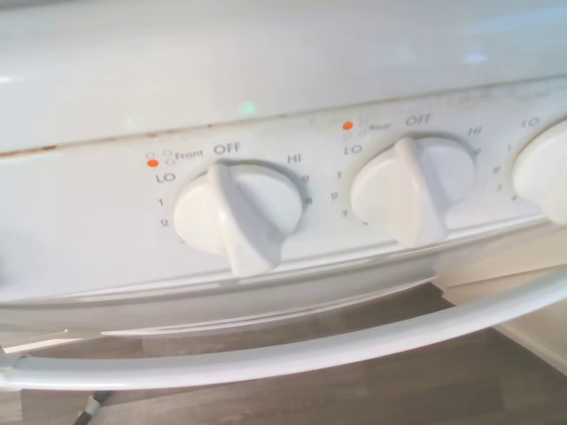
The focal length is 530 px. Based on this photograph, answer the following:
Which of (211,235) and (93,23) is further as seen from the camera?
(211,235)

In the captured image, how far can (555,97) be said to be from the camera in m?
0.201

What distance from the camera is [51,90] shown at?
6.18 inches

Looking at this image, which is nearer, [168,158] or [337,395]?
[168,158]

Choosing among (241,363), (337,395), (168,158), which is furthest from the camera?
(337,395)

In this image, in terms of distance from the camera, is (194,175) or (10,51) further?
(194,175)

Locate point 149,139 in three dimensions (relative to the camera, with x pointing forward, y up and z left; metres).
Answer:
(0.178, 0.025, 0.047)

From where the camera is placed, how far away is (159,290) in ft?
0.836

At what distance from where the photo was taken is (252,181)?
195 mm

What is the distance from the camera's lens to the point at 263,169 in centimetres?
19.6

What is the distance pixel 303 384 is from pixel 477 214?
0.877 m

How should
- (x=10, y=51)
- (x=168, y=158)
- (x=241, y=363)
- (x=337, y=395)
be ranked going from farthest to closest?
(x=337, y=395)
(x=241, y=363)
(x=168, y=158)
(x=10, y=51)

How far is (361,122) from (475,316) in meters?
0.160

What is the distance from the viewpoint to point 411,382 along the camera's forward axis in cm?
108.1

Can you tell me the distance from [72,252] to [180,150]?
0.072m

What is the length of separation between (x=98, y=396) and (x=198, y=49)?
3.274 ft

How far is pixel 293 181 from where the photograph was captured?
207mm

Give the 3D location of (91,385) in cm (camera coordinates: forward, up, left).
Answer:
(28.3, -9.0, 10.5)

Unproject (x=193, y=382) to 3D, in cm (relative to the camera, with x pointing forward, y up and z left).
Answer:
(28.6, -9.0, 5.2)

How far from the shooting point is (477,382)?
1.093 m

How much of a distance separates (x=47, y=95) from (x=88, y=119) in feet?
0.046

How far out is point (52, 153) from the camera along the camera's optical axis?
0.176 meters

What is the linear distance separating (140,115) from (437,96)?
102 mm
